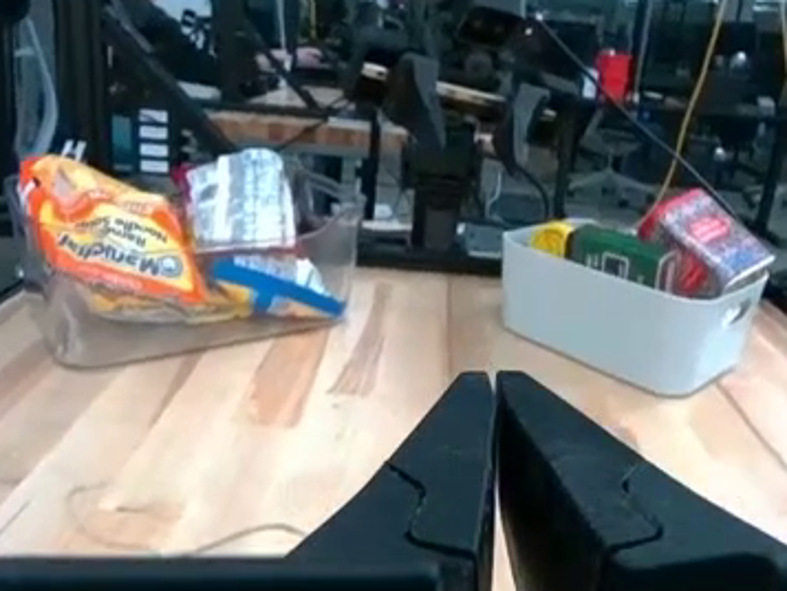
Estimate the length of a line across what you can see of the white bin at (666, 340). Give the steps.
Actual size: about 19.7 cm
Edges: (504, 293), (744, 341)
Size in the image = sqrt((744 - 504)^2 + (341 - 293)^2) = 245 px
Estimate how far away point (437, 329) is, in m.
0.625
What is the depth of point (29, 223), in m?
0.477
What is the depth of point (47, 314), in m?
0.512
